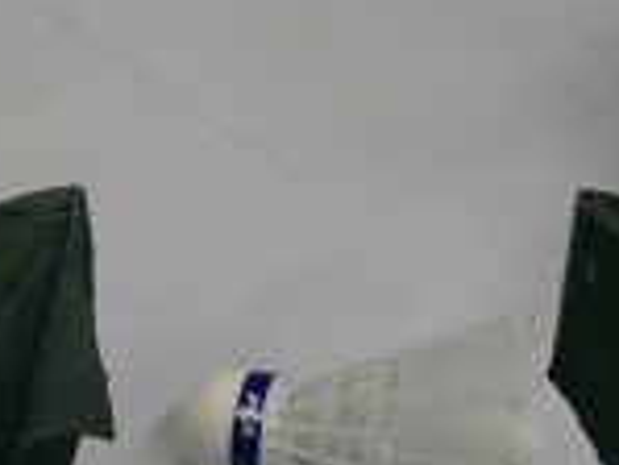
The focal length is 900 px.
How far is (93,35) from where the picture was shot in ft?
0.99

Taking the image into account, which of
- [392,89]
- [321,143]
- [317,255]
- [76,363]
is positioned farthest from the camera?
[392,89]

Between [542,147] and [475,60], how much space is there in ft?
0.15

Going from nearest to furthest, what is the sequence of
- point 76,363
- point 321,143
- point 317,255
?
1. point 76,363
2. point 317,255
3. point 321,143

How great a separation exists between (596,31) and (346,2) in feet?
0.32

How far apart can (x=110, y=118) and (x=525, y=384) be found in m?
0.16

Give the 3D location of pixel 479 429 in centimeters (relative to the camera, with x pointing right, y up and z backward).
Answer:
(3.1, -3.7, -16.5)

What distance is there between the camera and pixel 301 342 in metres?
0.23

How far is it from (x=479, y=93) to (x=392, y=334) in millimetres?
114

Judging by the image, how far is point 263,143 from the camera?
28.1 centimetres

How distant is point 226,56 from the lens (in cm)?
30.7

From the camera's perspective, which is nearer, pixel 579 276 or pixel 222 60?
pixel 579 276

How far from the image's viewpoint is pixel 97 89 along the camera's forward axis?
11.19 inches

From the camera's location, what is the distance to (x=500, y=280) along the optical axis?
0.26 meters

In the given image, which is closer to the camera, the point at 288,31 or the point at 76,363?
the point at 76,363

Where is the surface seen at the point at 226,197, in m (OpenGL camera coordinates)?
(-0.024, 0.010, -0.263)

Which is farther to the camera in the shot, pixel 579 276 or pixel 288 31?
pixel 288 31

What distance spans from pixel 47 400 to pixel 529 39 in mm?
298

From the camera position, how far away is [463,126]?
1.001 feet

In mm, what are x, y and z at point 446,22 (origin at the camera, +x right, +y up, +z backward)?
(50, 77, -344)

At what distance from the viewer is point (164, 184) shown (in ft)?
0.86

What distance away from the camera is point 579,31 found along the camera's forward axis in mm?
355

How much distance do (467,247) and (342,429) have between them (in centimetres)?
10.4
